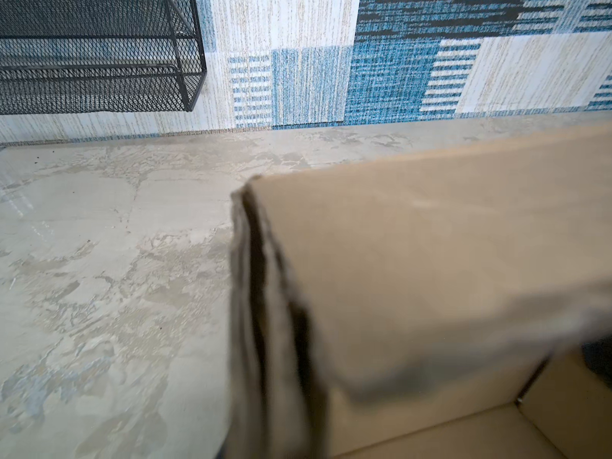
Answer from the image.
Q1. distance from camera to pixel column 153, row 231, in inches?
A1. 9.7 inches

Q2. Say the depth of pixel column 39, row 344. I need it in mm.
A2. 164 millimeters

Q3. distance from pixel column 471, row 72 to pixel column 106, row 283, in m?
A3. 0.605 meters

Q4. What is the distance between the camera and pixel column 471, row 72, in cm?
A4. 47.6 centimeters

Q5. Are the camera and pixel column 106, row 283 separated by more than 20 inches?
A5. no

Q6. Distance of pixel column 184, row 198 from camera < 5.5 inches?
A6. no

